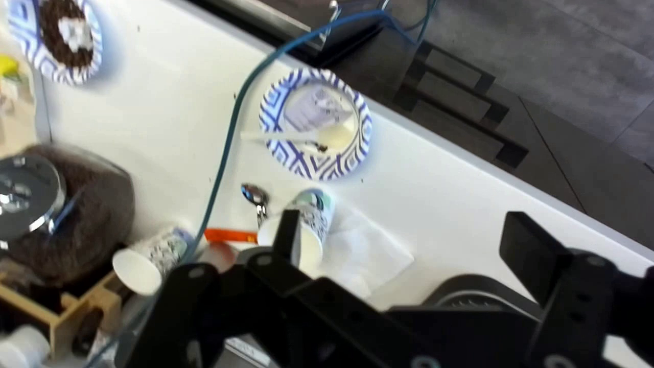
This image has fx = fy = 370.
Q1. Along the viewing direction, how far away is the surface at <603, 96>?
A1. 1342 mm.

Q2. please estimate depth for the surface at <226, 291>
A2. 110 mm.

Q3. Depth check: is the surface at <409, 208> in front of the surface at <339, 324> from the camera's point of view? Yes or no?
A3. No.

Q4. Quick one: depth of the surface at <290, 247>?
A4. 128 mm.

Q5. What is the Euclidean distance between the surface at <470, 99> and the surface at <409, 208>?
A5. 812 mm.

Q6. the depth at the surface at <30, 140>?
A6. 613 mm.

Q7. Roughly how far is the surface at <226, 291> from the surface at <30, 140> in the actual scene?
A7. 689 mm.

